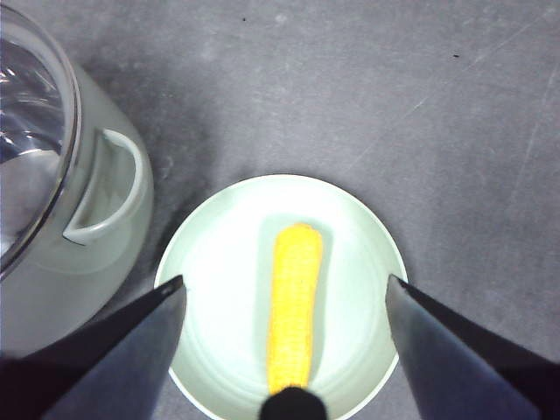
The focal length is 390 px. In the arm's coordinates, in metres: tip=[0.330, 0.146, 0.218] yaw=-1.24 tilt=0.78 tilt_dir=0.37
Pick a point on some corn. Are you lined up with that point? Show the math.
Corn: pixel (294, 315)
Where the gripper would land if it went straight down: (291, 334)
Error right in the image ≈ 0.002 m
Error up in the image ≈ 0.013 m
Image right, in the arm's axes = (cos(yaw), sin(yaw)) = (cos(-1.24), sin(-1.24)) = (0.325, -0.946)
Image up, in the arm's axes = (-sin(yaw), cos(yaw)) = (0.946, 0.325)
Move = error right * image right + error up * image up = 0.002 * (0.325, -0.946) + 0.013 * (0.946, 0.325) = (0.013, 0.002) m
Target = tip + move = (0.330, 0.146) + (0.013, 0.002) = (0.343, 0.148) m
Distance to move = sqrt(0.013^2 + 0.002^2) = 0.013 m
Lined up (within 0.02 m)? 0.013 < 0.02, so yes
